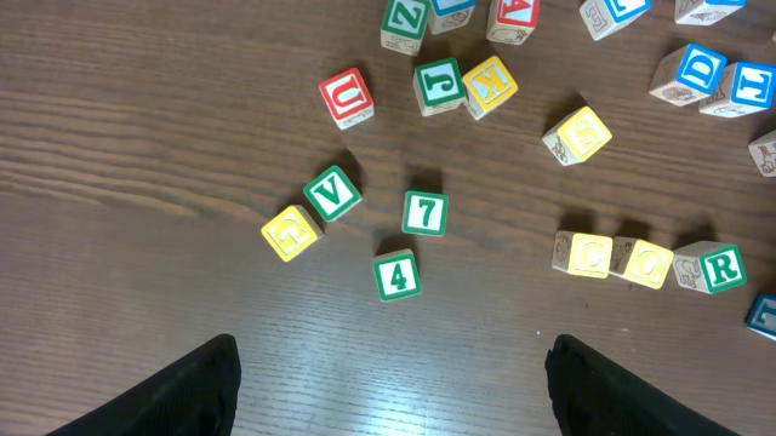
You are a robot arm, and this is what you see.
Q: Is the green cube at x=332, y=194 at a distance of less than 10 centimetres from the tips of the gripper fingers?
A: No
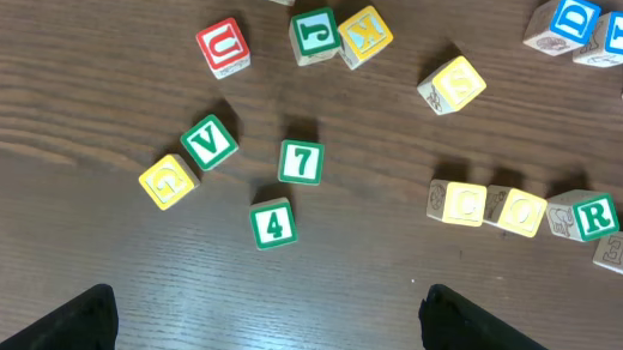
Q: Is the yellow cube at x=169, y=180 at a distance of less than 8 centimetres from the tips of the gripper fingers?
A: No
